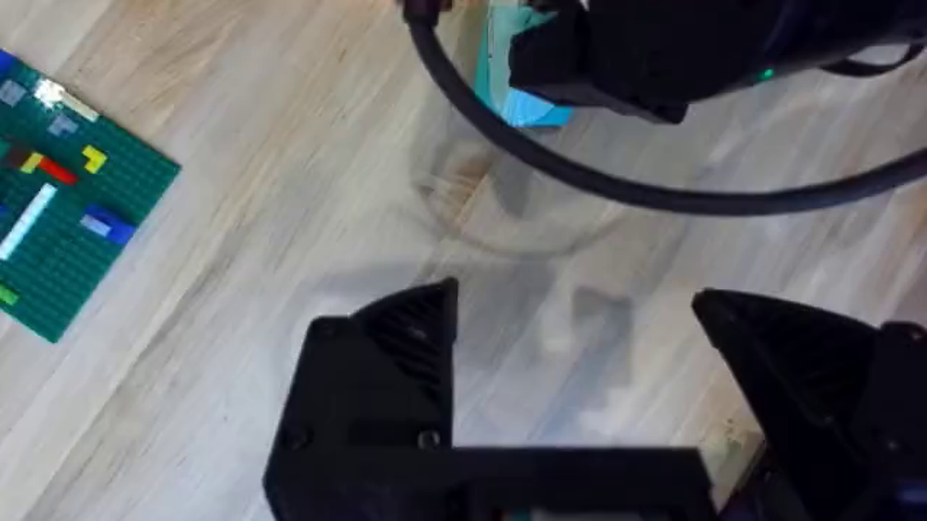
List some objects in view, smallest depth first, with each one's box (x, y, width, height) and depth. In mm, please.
1. light blue object: [475, 6, 97, 121]; 373 mm
2. white lego brick: [80, 214, 32, 23]; 379 mm
3. yellow lego brick: [83, 145, 24, 29]; 399 mm
4. green lego baseplate: [0, 51, 180, 291]; 399 mm

